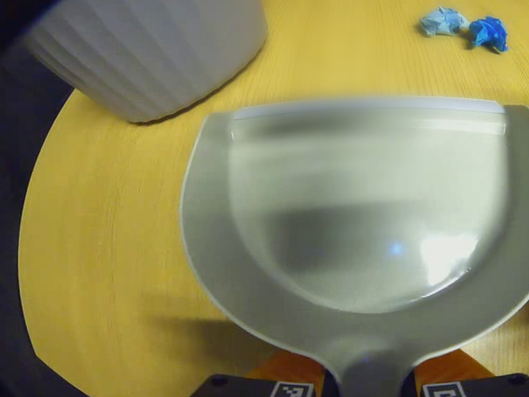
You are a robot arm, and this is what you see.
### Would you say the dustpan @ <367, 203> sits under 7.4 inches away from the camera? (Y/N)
Y

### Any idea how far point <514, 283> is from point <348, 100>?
Looks like 5 inches.

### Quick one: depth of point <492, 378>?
2 inches.

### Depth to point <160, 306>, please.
7 inches from the camera.

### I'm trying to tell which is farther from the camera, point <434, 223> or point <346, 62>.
Point <346, 62> is more distant.

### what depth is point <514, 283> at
Estimated at 3 inches.

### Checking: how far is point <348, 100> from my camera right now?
Maybe 6 inches.

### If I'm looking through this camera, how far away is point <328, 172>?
I'd estimate 6 inches.

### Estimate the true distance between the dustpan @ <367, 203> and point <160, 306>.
About 6 inches, straight-line.

